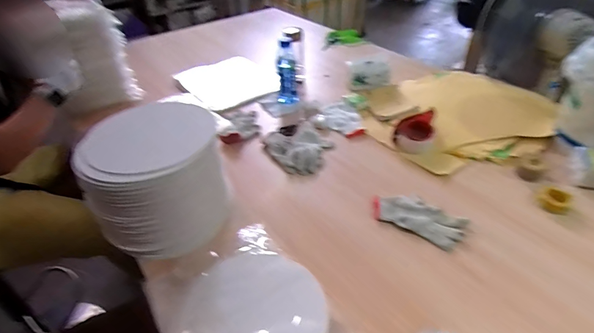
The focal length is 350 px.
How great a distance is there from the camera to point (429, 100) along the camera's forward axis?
3.611 ft

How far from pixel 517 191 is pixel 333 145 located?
45.8 centimetres

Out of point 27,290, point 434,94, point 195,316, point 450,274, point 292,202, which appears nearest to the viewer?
point 195,316

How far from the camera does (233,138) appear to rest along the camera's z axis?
988 millimetres

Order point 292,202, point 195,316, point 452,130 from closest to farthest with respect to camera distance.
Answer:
point 195,316, point 292,202, point 452,130

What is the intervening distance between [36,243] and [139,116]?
0.489m

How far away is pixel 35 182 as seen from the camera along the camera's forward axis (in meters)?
1.044

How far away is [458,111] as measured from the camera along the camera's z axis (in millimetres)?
1037

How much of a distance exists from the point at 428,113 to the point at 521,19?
149.3 centimetres

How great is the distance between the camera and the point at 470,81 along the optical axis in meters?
1.196

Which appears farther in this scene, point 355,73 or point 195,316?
point 355,73

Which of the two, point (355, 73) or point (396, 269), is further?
point (355, 73)

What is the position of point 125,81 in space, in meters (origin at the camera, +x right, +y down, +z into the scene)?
(-0.581, -0.289, 1.200)

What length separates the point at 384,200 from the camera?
31.43 inches

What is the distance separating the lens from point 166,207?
2.126 feet

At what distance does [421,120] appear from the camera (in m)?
0.958

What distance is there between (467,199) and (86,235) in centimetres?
98.1

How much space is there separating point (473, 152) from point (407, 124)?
0.602ft

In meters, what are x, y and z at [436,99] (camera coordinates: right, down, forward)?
(0.435, -0.210, 1.103)

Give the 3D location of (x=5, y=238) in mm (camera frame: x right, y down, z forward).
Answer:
(-721, 177, 875)

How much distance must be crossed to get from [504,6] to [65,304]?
2.653 metres

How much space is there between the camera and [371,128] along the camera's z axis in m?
1.039

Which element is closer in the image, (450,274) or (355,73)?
(450,274)
